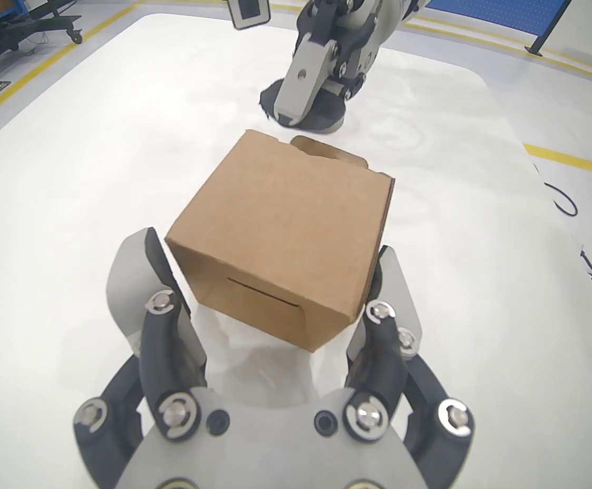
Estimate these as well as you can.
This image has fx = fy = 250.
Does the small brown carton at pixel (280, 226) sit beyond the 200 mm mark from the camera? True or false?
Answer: False
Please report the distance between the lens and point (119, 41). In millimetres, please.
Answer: 338 mm
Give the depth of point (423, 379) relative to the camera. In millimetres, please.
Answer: 82 mm
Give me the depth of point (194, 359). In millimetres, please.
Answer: 81 mm
